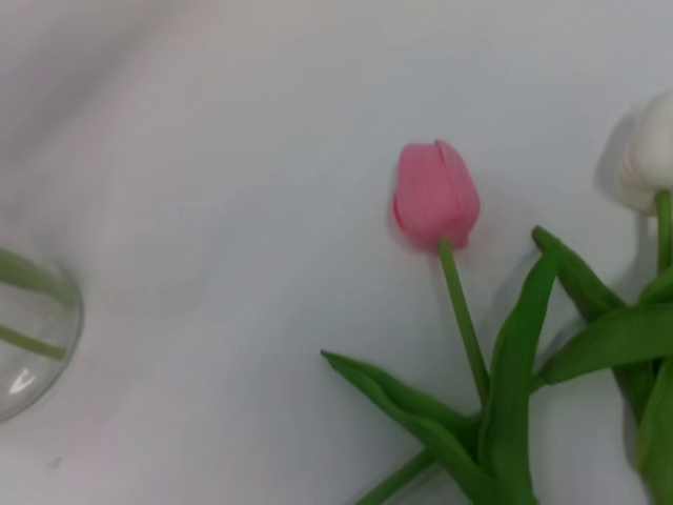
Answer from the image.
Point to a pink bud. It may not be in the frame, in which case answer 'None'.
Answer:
x=435, y=196
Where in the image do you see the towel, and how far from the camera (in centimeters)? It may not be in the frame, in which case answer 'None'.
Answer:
None
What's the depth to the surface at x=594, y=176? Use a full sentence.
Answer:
The camera is separated from the surface at x=594, y=176 by 39.3cm.
